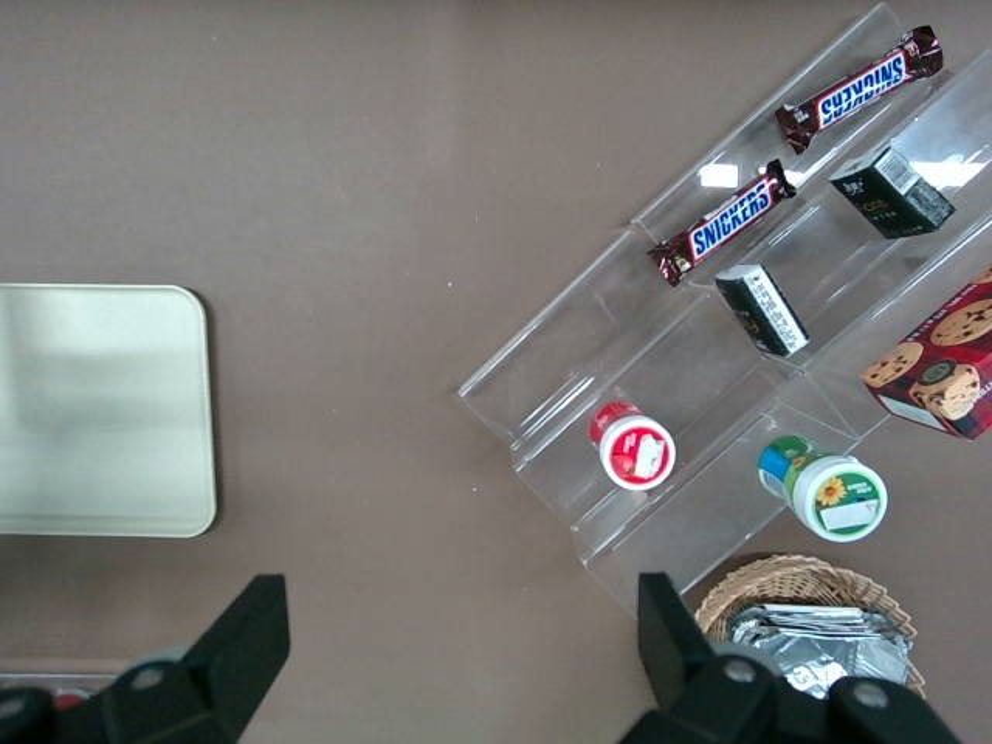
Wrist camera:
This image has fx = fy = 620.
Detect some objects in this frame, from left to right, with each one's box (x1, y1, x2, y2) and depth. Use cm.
1. clear acrylic display stand: [459, 5, 992, 611], 59.5 cm
2. white red-labeled jar: [591, 401, 676, 490], 40.9 cm
3. chocolate bar: [648, 160, 795, 287], 50.9 cm
4. wicker basket: [696, 555, 925, 698], 61.1 cm
5. chocolate bar: [715, 265, 809, 356], 43.6 cm
6. white green-labeled jar: [758, 436, 888, 542], 37.8 cm

